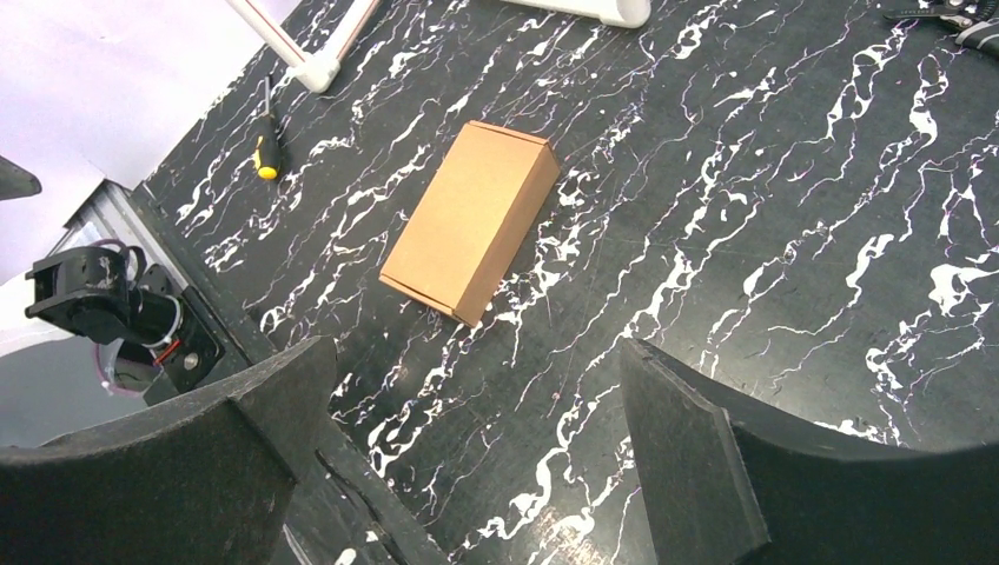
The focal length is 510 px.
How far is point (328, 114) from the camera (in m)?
0.662
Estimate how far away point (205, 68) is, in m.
0.771
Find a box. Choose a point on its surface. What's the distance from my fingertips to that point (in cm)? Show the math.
Where the fingertips would meet: pixel (473, 348), depth ≈ 14.9 cm
Box: pixel (452, 253), depth ≈ 46.4 cm
Forward = object depth − fingertip depth = 46.4 − 14.9 = 31.5 cm
Right of the fingertips ≈ -3.5 cm
Down from the fingertips ≈ -4.8 cm
Total distance = √(forward² + right² + down²) = √(31.5² + (-3.5)² + (-4.8)²) = 32.1 cm
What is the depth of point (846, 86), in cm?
44.5
